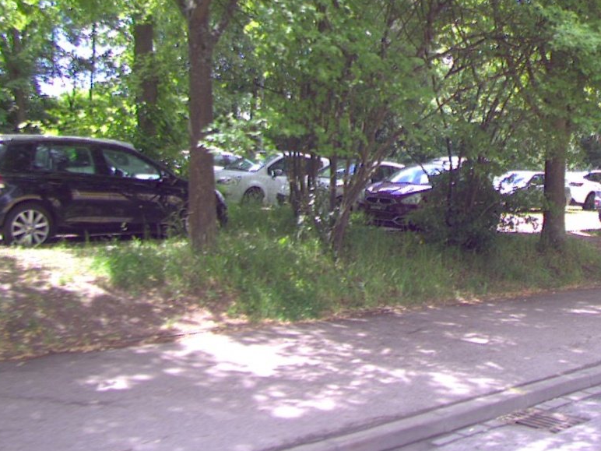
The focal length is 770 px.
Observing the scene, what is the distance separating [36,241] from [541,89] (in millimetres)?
6356

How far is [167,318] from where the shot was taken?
764 cm

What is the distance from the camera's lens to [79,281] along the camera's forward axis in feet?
26.5

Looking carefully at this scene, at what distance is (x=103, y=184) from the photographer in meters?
10.8

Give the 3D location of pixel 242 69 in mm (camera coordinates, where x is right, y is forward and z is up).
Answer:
(-1007, 13628, 2637)

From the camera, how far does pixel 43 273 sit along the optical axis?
27.3ft

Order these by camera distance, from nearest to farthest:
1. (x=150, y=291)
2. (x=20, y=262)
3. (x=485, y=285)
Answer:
1. (x=150, y=291)
2. (x=20, y=262)
3. (x=485, y=285)

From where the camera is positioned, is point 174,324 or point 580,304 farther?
point 580,304

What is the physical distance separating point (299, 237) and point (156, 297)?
2847mm

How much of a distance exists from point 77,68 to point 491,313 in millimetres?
33163

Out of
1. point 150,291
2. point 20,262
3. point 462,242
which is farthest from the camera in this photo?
point 462,242

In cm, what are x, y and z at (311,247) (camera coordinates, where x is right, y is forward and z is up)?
(15, 1007, -27)

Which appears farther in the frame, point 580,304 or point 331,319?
point 580,304

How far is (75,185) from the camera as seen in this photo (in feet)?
34.2

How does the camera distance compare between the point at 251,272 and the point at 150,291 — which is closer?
the point at 150,291

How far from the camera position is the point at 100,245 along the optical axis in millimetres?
9926

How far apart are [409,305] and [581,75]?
328 centimetres

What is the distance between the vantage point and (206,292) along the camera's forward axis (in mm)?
8377

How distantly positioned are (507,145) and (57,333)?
6.87 meters

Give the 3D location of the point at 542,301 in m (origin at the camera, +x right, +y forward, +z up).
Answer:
(3.23, 10.13, -0.97)

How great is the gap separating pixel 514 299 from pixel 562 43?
368cm

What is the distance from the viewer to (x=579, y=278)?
12301 millimetres

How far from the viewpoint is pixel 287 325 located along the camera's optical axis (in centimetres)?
783
